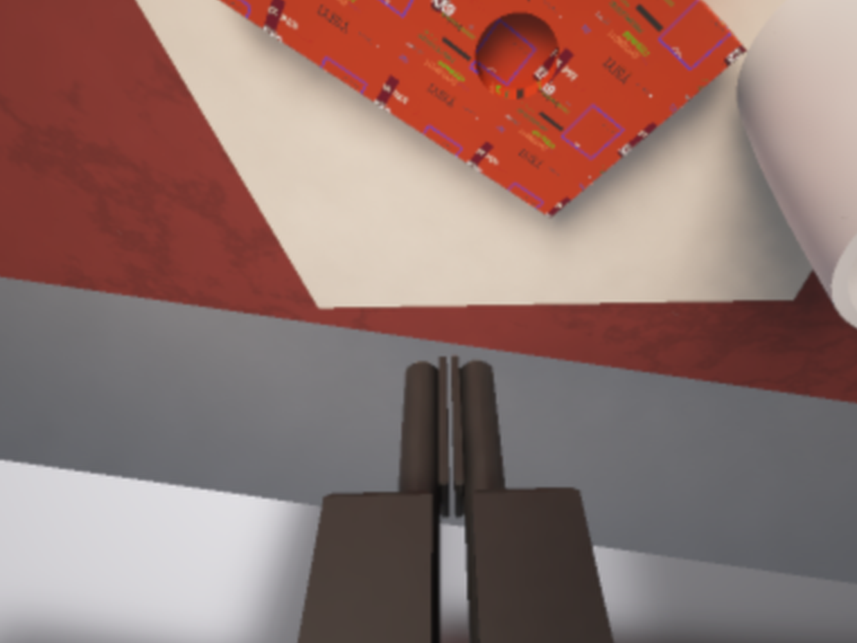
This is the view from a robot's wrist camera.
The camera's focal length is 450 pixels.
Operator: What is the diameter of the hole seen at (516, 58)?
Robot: 3.9 centimetres
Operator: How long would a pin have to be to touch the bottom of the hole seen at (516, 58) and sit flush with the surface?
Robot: 1.0 centimetres
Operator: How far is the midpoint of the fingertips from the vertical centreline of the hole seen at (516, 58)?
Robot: 1.5 centimetres
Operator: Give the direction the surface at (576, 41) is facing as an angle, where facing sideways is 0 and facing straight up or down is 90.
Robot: 90 deg
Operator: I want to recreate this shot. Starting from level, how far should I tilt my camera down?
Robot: 36 deg
